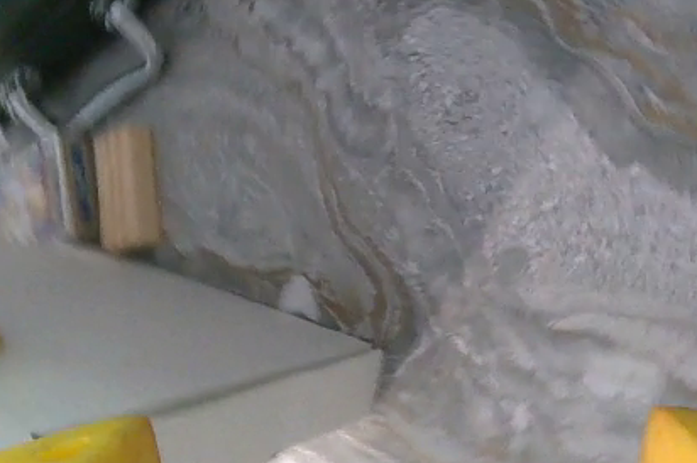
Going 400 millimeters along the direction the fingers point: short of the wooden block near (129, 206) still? no
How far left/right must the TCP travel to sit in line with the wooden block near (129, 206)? 130 millimeters left
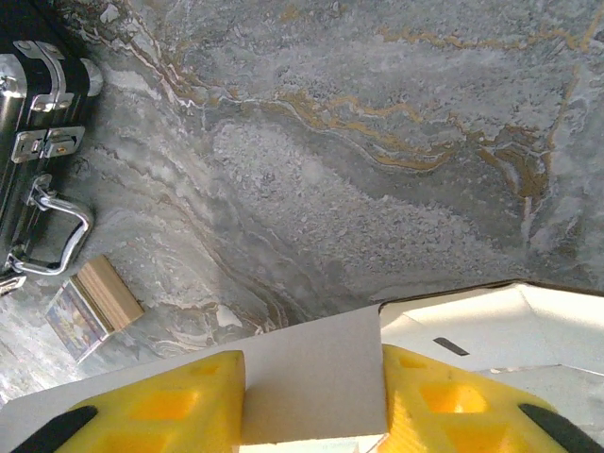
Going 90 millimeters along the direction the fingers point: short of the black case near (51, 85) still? yes
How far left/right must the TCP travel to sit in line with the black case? 140 millimeters left
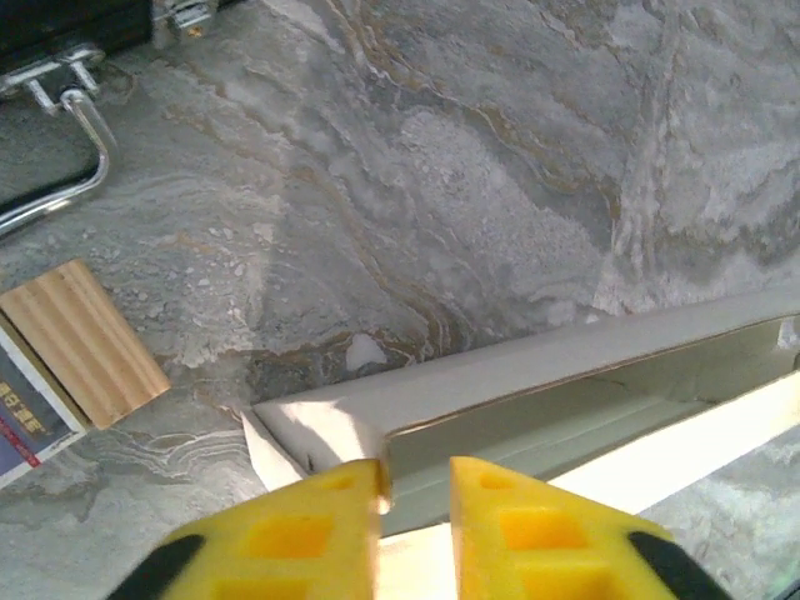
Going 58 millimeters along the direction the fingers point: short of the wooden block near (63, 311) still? yes
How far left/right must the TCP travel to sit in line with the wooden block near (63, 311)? 128 millimeters left
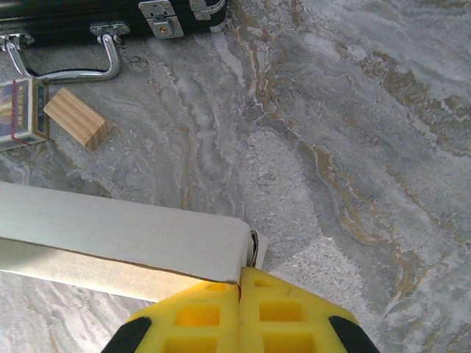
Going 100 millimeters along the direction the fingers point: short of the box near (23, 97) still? yes
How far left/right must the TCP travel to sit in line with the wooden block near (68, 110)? 152 millimeters left
